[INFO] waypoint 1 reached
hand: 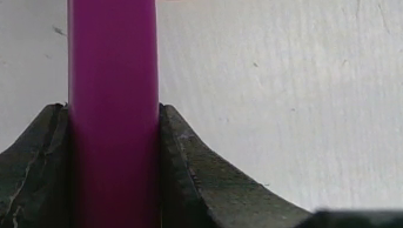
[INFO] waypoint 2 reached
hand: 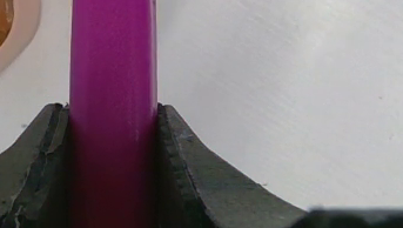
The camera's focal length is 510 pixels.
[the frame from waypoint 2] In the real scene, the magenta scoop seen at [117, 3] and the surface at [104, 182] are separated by 1.8 in, point to point.
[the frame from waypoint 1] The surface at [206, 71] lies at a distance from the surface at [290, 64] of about 1.5 in.
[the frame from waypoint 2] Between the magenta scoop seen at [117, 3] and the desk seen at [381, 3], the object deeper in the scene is the desk.
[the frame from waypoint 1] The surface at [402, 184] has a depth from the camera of 10.3 in.
